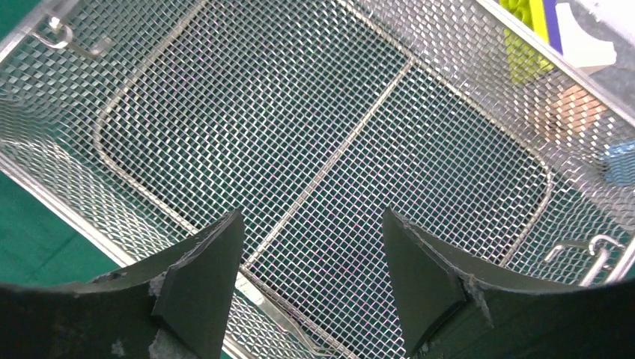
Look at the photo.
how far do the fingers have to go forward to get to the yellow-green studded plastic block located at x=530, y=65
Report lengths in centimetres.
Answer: 10.7 centimetres
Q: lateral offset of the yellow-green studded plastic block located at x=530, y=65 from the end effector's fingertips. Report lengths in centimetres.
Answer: 14.0 centimetres to the right
